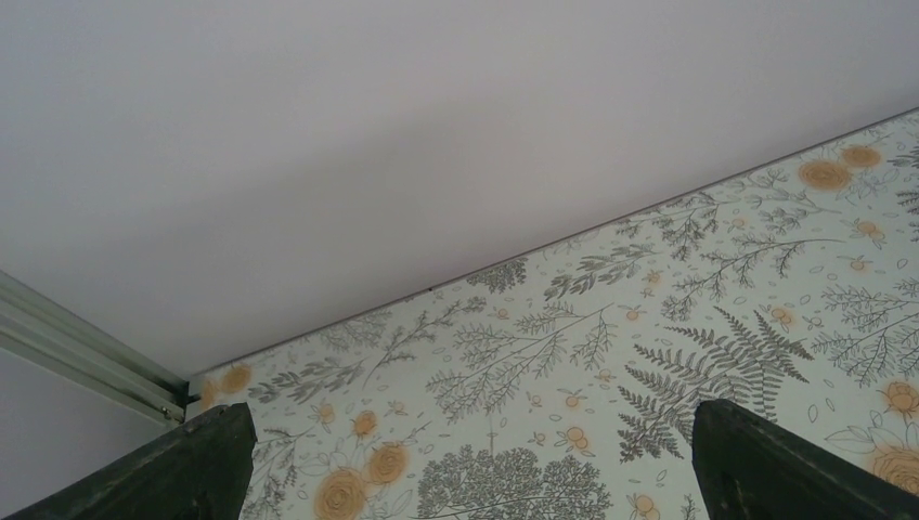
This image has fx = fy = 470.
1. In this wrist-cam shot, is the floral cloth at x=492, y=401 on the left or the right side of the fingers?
Right
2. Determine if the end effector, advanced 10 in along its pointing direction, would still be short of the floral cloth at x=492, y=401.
No
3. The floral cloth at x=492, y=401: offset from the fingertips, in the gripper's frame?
Right by 0.8 in / down by 7.2 in / forward by 8.3 in
